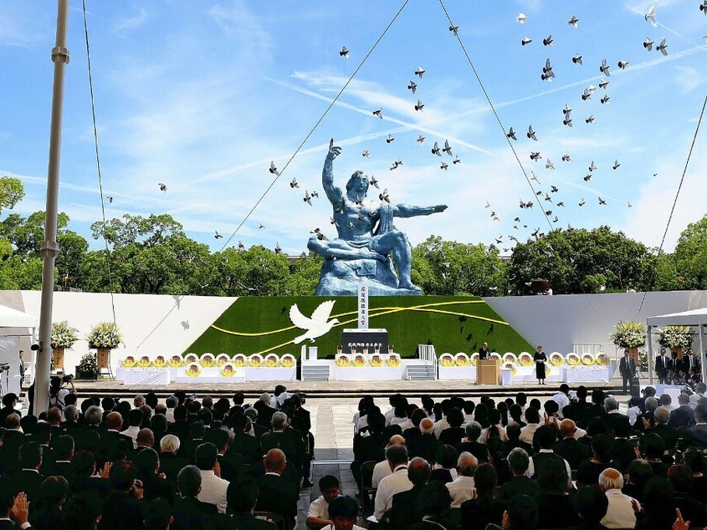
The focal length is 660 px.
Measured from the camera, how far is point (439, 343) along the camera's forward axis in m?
31.2

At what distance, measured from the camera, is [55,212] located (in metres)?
9.72

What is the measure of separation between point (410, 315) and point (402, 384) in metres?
10.9

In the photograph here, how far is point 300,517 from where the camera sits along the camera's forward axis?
22.7 ft

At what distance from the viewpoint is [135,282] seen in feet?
167

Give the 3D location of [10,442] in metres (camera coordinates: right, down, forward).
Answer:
(-3.09, 1.60, 6.01)

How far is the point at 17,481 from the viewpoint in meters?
4.40

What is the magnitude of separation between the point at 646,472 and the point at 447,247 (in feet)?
210

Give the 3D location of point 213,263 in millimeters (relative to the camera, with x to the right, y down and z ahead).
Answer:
(-11118, -96, 52707)

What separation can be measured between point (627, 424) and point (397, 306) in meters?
25.7

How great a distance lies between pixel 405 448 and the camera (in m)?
5.52

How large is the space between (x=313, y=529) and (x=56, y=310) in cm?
2838

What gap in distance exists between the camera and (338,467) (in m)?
9.44

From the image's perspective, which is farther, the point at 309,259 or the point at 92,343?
the point at 309,259

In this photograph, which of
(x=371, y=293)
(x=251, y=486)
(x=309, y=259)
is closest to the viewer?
(x=251, y=486)

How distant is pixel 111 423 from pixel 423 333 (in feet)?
82.3

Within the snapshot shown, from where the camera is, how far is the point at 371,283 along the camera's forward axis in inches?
1428

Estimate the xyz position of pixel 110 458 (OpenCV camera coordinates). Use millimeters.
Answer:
(-2138, 1702, 5834)

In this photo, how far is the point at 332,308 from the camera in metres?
32.7

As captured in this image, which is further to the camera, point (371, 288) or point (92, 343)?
point (371, 288)

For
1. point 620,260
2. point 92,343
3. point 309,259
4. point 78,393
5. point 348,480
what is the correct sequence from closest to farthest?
point 348,480
point 78,393
point 92,343
point 620,260
point 309,259

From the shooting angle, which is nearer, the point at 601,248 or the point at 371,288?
the point at 371,288

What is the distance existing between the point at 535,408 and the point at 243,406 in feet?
14.5
